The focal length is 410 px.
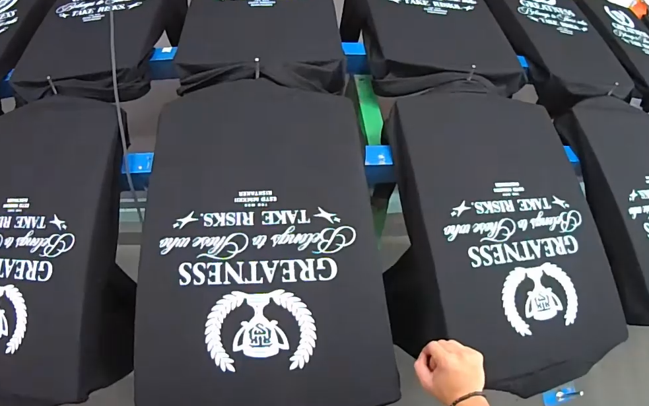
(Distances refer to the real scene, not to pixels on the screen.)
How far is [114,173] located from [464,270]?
71.0 centimetres

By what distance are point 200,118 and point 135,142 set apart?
1295mm

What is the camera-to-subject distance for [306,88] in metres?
0.88

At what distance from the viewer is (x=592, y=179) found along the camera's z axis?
86.0cm

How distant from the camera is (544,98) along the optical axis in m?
1.07

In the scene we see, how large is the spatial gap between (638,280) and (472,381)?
52.8 centimetres

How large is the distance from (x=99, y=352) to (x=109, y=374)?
45mm

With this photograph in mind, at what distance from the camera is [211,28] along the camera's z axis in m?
0.95

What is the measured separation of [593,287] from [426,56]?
2.211 feet

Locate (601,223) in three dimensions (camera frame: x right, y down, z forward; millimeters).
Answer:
(675, 59, 828)

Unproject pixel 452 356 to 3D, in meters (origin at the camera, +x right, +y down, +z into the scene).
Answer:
(0.188, 0.230, 0.554)

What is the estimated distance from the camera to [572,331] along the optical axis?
24.73 inches

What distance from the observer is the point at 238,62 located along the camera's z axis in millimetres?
896

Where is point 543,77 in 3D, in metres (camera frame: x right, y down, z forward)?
(0.648, -0.367, 1.037)

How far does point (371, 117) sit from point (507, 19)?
627 mm

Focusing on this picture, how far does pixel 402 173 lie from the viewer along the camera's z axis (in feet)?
2.71

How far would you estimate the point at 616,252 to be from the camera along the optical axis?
770 mm

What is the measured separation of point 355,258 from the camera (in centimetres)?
67.6
